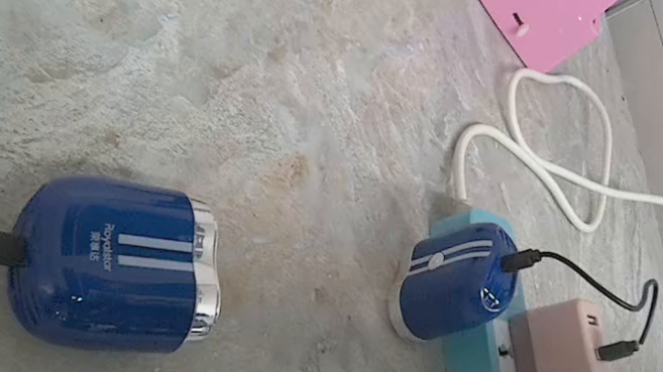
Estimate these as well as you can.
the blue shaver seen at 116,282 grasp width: 6.1 centimeters.
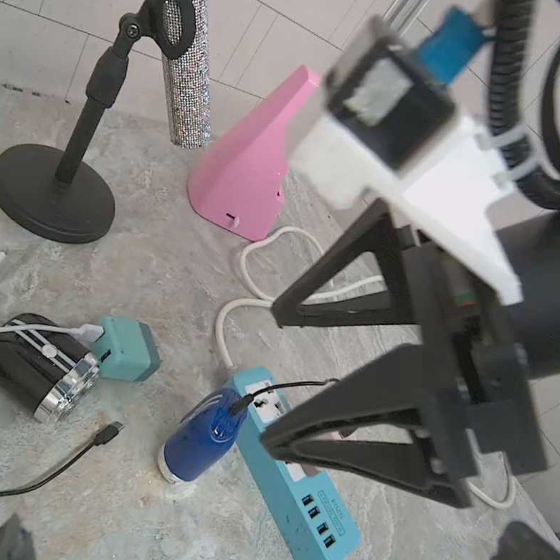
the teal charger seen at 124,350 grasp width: 5.3 centimeters.
